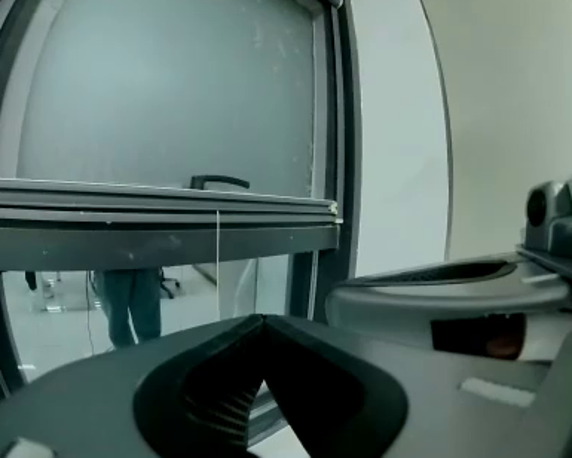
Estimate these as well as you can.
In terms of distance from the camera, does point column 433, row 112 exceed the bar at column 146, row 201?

Yes

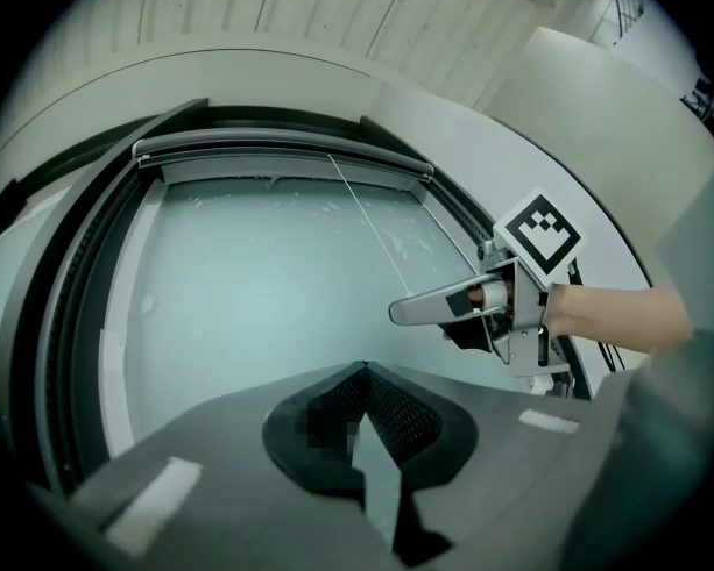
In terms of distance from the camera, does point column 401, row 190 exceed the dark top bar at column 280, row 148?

Yes

